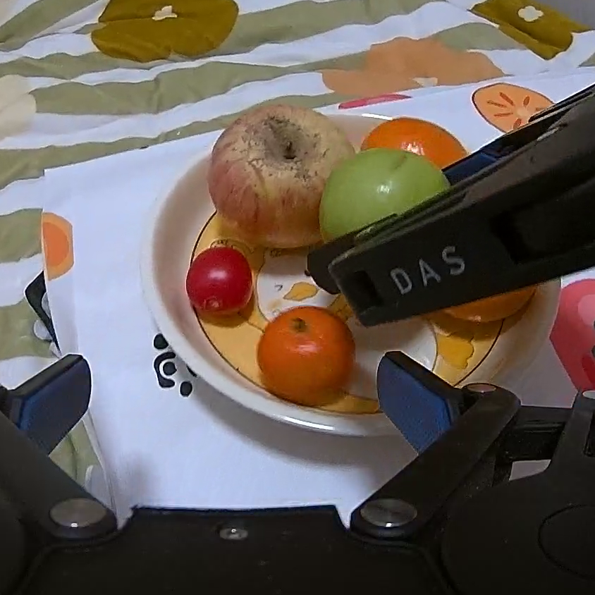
**Question:** After turning the picture upside down, would the small red fruit at [218, 280] end up nearer the top edge than the big reddish apple at [278, 173]?
**Answer:** yes

**Question:** Taking image rows numbered from the top, is the row of the small mandarin at [304, 354] minus the row of the big reddish apple at [278, 173] negative or positive?
**Answer:** positive

